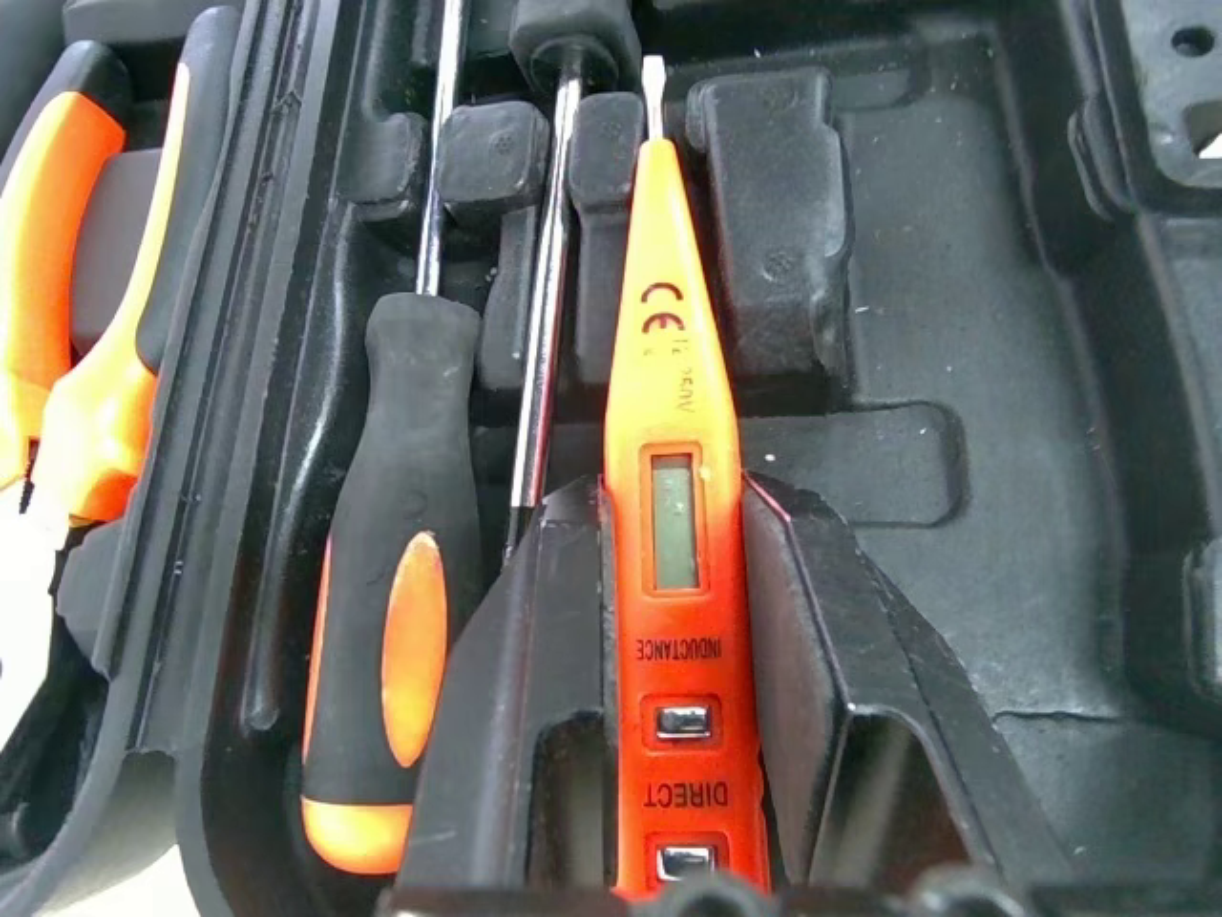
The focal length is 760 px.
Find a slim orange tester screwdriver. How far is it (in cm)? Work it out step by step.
Position in the image: (673, 497)
Opposite edges: (605, 477), (741, 473)
Apparent span = sqrt((741 - 605)^2 + (477 - 473)^2) = 136 px
Real span ≈ 1.7 cm
Depth = focal length * real span / apparent span = 760 * 1.7 / 136 = 9.5 cm
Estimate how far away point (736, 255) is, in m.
0.10
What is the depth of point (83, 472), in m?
0.12
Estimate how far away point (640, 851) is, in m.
0.08
